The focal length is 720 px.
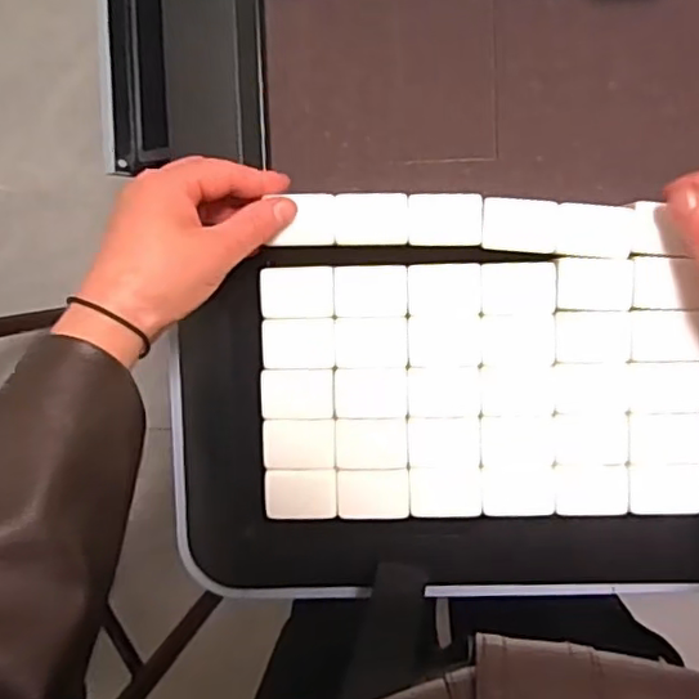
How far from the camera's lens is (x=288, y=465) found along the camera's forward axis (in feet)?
1.416

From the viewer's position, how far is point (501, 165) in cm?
46.0

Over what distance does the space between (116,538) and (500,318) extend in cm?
23.6

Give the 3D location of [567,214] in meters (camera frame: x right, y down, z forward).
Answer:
(0.127, -0.079, 0.406)

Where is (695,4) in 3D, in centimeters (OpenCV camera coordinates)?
(22.3, -22.2, 44.0)

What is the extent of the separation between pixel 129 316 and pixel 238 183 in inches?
4.00

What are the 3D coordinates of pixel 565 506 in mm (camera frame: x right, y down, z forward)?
(129, 92, 422)

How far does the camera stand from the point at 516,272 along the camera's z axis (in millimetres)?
411

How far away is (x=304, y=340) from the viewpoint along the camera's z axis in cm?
42.4

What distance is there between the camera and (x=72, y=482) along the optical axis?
0.322m

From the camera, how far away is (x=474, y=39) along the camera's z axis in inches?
17.90

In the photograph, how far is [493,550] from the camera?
1.509 ft

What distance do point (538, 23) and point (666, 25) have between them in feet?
0.267

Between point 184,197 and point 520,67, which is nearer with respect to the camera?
point 184,197

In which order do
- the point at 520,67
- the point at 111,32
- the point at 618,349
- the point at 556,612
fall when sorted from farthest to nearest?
the point at 556,612, the point at 111,32, the point at 520,67, the point at 618,349

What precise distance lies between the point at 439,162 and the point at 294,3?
5.48 inches

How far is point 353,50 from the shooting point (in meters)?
0.459

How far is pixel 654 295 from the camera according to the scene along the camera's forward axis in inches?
15.89

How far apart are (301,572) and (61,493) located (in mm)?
199

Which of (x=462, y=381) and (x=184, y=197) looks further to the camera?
(x=462, y=381)

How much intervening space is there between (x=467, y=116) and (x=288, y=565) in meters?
0.313

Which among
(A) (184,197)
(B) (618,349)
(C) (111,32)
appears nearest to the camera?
(A) (184,197)
